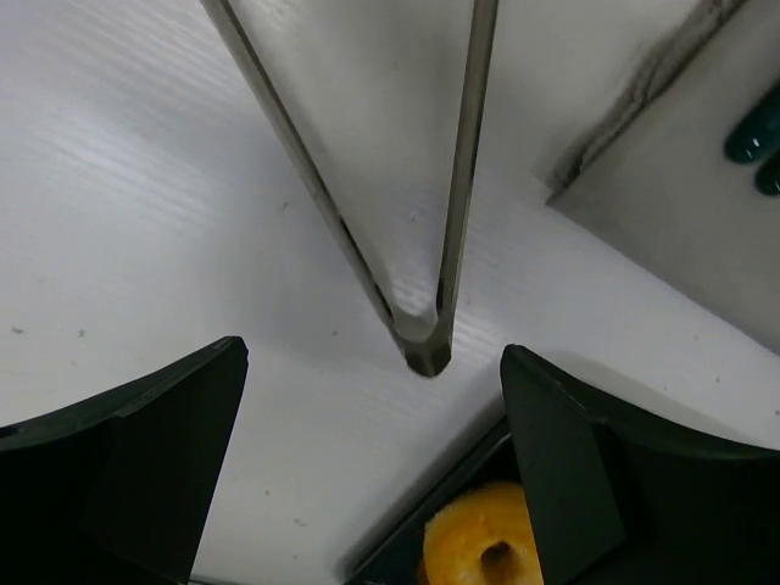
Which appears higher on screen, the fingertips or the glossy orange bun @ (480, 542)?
The fingertips.
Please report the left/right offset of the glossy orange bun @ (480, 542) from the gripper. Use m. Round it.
0.05 m right.
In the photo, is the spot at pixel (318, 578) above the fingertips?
No.
